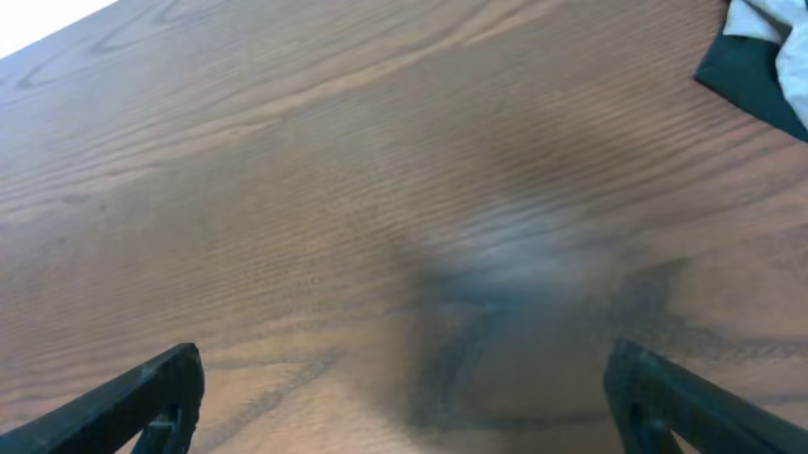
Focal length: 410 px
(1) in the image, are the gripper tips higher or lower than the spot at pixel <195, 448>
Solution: higher
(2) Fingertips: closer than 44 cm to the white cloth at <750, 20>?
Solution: yes
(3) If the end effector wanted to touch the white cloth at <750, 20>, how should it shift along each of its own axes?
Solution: 17.4 cm to the right, 8.0 cm up, 15.7 cm forward
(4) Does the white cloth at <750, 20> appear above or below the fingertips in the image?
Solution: above
